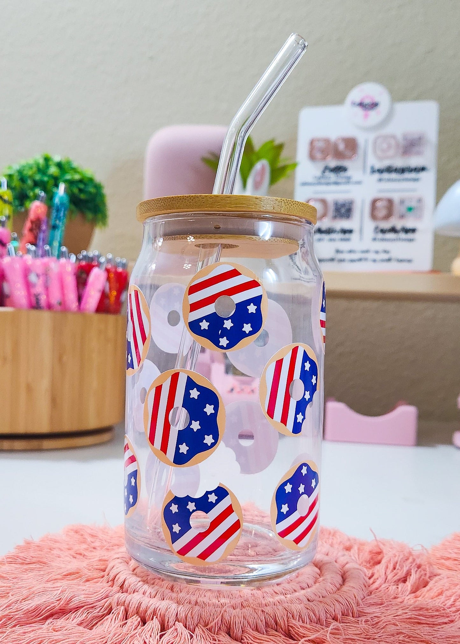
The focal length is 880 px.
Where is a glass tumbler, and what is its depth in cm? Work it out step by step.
Location: (223, 391)
Edge pixels: (223, 584), (227, 198)
Size in pixels = √((227 − 223)² + (584 − 198)²) = 386 px
Physical size ≈ 15.1 cm
Distance from the camera = focal length × physical size / size in pixels = 880 × 15.1 / 386 = 34.4 cm
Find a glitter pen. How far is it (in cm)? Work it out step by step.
Location: (58, 220)
Edge pixels: (54, 257), (62, 183)
Size in pixels = √((62 − 54)² + (257 − 183)²) = 74 px
Physical size ≈ 5.4 cm
Distance from the camera = focal length × physical size / size in pixels = 880 × 5.4 / 74 = 64.2 cm
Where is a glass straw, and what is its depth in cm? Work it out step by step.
Location: (231, 169)
Edge pixels: (170, 481), (292, 33)
Size in pixels = √((292 − 170)² + (481 − 33)²) = 464 px
Physical size ≈ 18.5 cm
Distance from the camera = focal length × physical size / size in pixels = 880 × 18.5 / 464 = 35.1 cm
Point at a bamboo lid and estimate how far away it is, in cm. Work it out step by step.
Location: (225, 206)
Edge pixels: (138, 205), (315, 208)
Size in pixels = √((315 − 138)² + (208 − 205)²) = 177 px
Physical size ≈ 6.7 cm
Distance from the camera = focal length × physical size / size in pixels = 880 × 6.7 / 177 = 33.3 cm
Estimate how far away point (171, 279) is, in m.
0.349
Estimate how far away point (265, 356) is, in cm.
34.8
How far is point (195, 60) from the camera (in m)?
0.834
